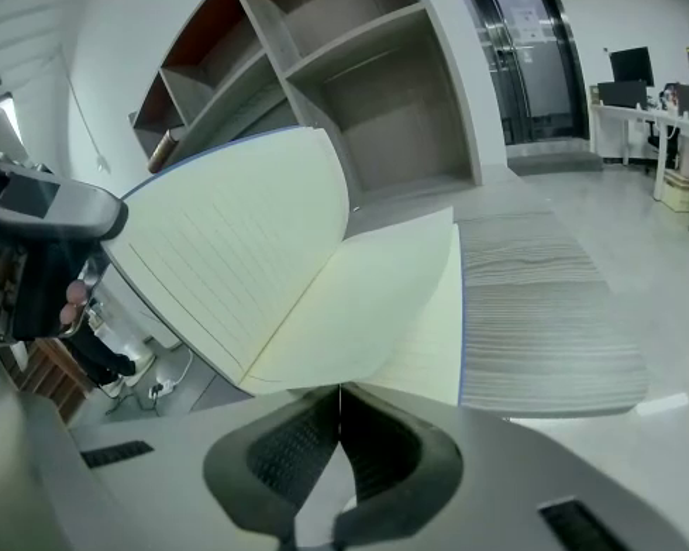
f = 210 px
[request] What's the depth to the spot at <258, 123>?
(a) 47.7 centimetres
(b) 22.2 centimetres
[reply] (a) 47.7 centimetres
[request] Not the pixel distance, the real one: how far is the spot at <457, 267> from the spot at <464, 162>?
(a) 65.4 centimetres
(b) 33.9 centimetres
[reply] (b) 33.9 centimetres
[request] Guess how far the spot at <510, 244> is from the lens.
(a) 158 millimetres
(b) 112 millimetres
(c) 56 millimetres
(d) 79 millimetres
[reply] (a) 158 millimetres
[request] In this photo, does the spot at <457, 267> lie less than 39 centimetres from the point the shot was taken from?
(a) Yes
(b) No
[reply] (a) Yes
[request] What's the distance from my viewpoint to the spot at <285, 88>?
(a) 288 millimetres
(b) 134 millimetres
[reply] (a) 288 millimetres
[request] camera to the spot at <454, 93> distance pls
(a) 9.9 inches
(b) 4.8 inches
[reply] (a) 9.9 inches
